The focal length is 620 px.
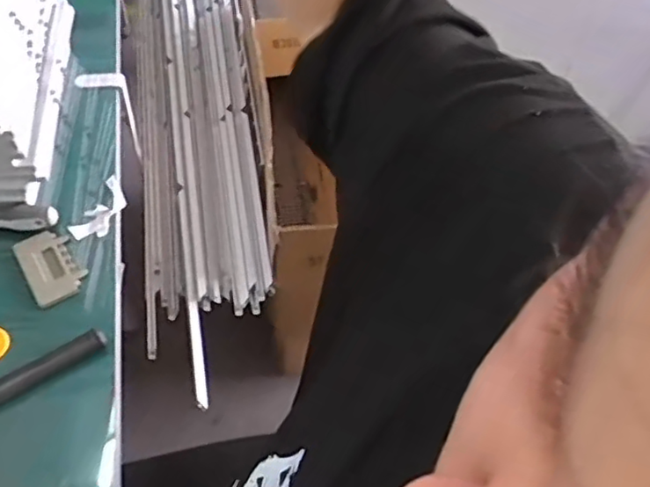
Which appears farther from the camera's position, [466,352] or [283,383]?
[283,383]

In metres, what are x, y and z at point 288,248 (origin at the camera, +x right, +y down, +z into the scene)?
(-0.048, 0.006, 0.801)

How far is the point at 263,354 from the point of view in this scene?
1331 millimetres

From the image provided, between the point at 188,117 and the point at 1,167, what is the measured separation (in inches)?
15.89

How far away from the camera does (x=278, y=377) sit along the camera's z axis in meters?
1.354

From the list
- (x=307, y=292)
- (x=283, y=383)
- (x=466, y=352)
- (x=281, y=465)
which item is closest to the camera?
(x=281, y=465)

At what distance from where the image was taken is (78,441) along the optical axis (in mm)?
1089

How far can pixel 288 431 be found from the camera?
448 mm

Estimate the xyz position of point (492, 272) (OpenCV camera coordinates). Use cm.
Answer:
(9.9, 1.7, 37.5)

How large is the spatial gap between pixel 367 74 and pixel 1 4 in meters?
0.407

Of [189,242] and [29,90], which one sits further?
[189,242]

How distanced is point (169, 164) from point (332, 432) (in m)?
0.614

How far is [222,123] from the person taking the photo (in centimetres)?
100.1

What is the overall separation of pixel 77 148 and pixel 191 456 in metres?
0.424

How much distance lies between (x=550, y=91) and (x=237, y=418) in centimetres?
119.3

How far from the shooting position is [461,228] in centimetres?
36.5

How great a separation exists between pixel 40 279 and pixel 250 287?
0.938ft

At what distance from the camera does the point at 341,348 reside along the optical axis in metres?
0.433

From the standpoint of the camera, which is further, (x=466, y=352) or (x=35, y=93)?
(x=35, y=93)

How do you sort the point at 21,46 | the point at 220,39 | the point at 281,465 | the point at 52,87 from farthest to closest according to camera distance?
the point at 220,39 > the point at 52,87 > the point at 21,46 > the point at 281,465

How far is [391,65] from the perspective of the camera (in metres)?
0.334

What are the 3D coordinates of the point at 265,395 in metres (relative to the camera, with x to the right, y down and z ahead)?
(-0.132, 0.334, 1.366)

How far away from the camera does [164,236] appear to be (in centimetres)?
88.5
